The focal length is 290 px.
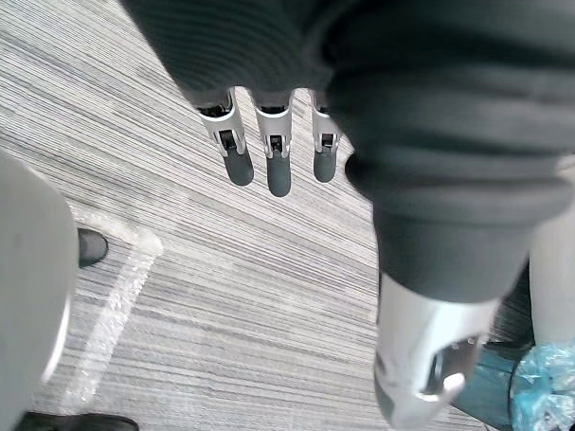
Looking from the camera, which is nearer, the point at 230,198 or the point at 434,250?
the point at 434,250

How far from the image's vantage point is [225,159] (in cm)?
15.2

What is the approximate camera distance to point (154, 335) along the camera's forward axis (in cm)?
48.9

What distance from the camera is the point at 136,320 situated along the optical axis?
480 millimetres

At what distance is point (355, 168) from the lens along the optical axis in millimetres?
60

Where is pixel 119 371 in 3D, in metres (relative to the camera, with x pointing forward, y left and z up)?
(0.460, 0.269, -0.252)

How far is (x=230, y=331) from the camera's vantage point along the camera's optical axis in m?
0.545

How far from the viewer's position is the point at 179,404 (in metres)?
0.491

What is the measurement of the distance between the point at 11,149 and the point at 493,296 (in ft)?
1.961

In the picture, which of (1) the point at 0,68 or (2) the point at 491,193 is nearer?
(2) the point at 491,193

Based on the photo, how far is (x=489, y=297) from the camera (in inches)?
2.29

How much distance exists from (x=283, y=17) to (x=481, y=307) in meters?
0.072

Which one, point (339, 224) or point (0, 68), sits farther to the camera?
point (339, 224)

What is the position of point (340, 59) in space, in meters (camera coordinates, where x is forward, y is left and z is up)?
(0.054, -0.010, 0.029)

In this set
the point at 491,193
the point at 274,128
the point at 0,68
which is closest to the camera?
the point at 491,193

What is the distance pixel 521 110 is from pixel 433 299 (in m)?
0.039

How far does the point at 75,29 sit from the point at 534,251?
1.200 m

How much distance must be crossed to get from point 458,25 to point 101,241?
0.532 meters

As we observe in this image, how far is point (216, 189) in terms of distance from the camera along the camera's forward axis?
56.8 cm

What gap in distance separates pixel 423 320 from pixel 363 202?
27.77 inches

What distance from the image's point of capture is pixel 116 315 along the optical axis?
468 mm

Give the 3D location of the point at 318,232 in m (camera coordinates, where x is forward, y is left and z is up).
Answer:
(0.667, -0.074, -0.040)

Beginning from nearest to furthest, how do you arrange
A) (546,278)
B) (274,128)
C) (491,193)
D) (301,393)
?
(491,193), (274,128), (301,393), (546,278)
